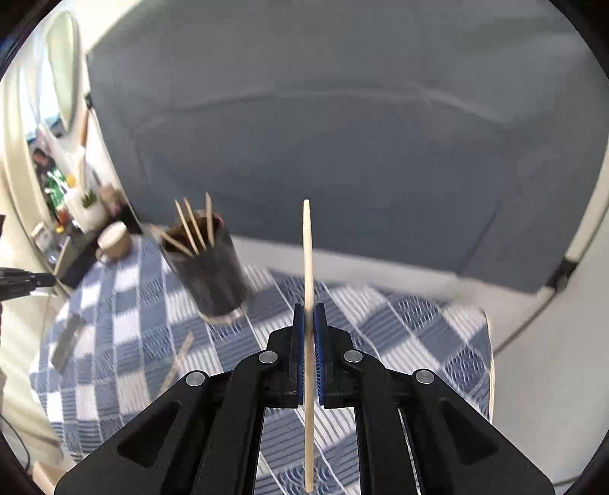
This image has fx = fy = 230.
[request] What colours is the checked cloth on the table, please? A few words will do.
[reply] Blue and white
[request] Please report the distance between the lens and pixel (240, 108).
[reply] Maybe 12.1 inches.
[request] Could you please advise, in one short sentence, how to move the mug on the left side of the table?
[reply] Grip it by its handle or around its body and keep it upright in case there is something inside.
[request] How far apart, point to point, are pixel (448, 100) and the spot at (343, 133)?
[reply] approx 6.2 inches
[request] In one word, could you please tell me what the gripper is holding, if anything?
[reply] Chopstick
